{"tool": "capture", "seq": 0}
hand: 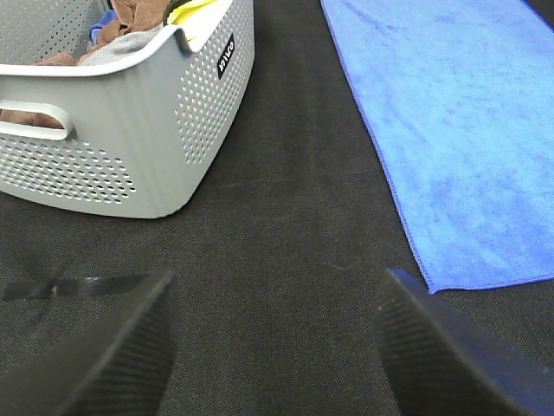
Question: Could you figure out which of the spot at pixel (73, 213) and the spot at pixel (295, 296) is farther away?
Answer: spot at pixel (73, 213)

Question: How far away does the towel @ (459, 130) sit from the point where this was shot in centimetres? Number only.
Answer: 51.8

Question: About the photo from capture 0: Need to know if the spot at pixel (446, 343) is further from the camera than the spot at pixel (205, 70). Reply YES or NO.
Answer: NO

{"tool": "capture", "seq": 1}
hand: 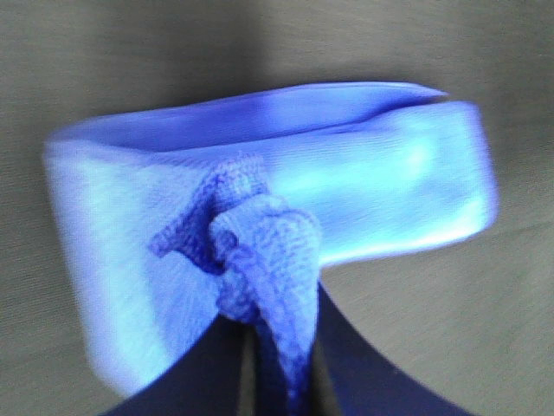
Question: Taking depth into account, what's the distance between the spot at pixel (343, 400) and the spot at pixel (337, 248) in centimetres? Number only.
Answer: 15.3

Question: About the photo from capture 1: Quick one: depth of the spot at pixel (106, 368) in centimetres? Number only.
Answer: 21.4

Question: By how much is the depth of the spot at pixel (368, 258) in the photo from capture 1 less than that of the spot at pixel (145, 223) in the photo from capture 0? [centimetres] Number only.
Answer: 18.5

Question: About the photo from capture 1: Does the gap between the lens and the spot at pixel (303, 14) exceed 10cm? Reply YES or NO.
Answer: YES

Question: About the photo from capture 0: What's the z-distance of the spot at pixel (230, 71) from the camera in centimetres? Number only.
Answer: 49.1

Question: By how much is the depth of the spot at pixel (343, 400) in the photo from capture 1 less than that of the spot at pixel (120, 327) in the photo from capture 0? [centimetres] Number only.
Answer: 2.4

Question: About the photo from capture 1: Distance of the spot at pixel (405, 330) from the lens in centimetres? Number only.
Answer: 26.9

